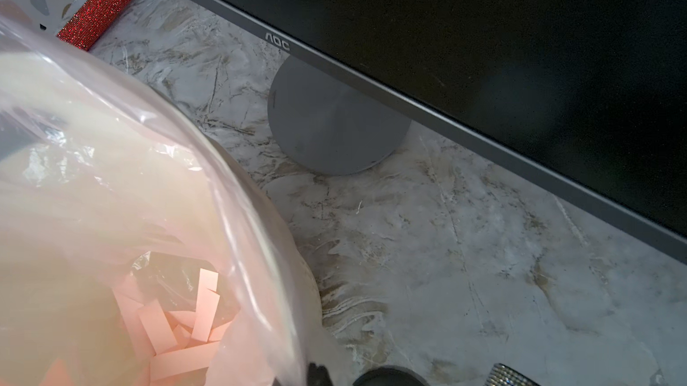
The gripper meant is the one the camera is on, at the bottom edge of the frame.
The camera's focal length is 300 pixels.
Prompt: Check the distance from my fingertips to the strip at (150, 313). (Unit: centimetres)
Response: 26.1

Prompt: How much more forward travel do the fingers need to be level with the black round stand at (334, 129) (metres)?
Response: 0.342

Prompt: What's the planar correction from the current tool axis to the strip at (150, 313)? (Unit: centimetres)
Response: 15.6 to the left; 13.1 down

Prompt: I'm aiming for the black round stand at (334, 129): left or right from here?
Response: right

